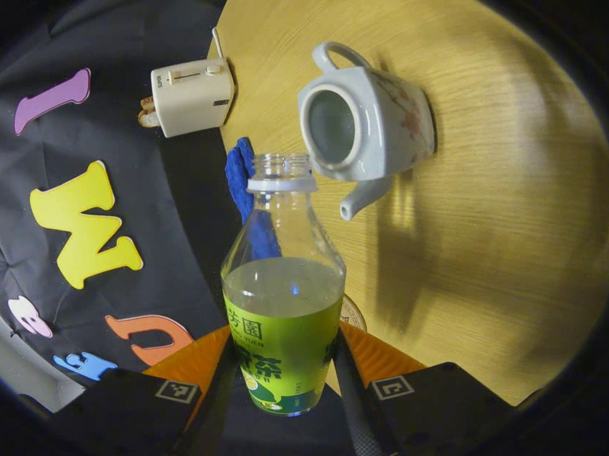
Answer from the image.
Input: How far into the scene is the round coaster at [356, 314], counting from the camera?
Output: 0.268m
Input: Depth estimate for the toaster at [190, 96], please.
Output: 0.295m
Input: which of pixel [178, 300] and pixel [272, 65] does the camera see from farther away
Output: pixel [178, 300]
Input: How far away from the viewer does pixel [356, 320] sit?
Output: 0.270m
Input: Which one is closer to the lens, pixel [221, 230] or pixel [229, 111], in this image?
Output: pixel [229, 111]
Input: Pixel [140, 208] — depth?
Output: 0.486m
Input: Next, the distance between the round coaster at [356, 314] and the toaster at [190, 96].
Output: 0.453m
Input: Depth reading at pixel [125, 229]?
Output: 0.476m
